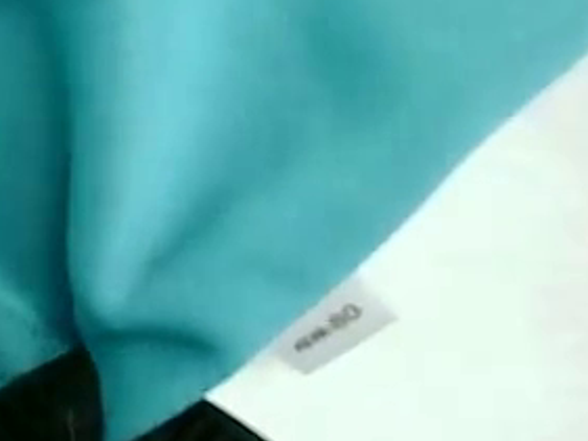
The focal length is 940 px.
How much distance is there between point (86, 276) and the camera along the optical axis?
109mm

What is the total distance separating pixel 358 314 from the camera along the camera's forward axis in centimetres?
12.6

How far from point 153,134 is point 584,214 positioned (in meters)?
0.057

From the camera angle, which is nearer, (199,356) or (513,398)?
(199,356)

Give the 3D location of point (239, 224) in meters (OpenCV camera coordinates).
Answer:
(-0.006, 0.000, 0.113)

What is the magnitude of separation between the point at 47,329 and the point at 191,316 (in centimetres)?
1.9

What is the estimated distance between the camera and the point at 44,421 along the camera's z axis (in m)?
0.111

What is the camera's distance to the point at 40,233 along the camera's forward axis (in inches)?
4.31

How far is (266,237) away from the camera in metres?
0.114

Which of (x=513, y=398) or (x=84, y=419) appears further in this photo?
(x=513, y=398)

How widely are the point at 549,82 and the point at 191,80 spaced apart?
41mm

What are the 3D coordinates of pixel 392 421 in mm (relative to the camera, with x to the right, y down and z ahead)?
(14, 29, 137)

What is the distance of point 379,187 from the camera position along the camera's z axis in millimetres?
114

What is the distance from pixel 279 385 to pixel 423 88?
0.149 feet

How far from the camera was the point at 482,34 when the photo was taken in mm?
107

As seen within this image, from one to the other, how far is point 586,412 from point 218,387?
5.4cm

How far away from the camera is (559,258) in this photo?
0.421ft

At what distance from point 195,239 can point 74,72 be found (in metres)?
0.025

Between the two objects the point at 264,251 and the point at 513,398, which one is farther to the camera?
the point at 513,398

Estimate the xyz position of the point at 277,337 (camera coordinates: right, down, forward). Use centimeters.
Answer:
(-0.2, 1.5, 12.2)

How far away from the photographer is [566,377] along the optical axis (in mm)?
139
